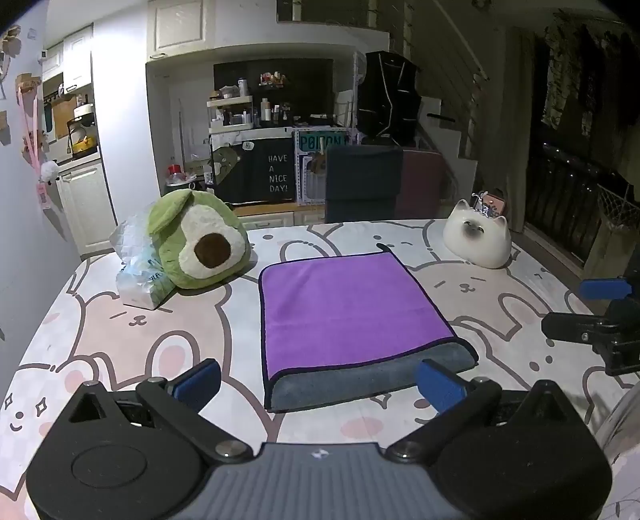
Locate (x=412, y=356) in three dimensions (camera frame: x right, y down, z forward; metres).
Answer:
(0.131, 0.090, 0.399)

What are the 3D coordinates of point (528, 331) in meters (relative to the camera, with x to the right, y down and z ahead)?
(0.381, 0.072, 0.444)

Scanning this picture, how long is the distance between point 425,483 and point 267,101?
231.8 cm

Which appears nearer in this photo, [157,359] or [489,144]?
[157,359]

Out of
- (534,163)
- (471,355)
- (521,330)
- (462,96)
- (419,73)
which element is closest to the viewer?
(471,355)

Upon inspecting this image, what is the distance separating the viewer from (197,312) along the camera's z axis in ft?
1.598

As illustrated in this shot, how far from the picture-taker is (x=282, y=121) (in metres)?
1.913

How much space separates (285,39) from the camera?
144.1 centimetres

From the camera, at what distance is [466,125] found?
6.645 ft

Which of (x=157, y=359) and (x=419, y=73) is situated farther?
(x=419, y=73)

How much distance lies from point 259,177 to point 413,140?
1.222 metres

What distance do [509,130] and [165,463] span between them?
351.6 centimetres

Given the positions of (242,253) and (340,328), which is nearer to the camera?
(340,328)

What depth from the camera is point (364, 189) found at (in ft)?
4.481

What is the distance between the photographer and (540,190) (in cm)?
233.5

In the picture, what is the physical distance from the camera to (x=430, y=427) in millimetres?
67

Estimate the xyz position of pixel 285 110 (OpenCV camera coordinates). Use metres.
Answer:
(-0.240, -1.318, 1.874)

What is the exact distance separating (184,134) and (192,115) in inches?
7.25

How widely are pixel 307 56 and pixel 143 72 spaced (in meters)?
1.263

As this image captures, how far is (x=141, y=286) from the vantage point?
0.458m

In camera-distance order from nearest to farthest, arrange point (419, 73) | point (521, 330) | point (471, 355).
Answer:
point (471, 355)
point (521, 330)
point (419, 73)

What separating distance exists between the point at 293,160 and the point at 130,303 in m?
1.891

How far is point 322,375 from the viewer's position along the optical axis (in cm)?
37.0
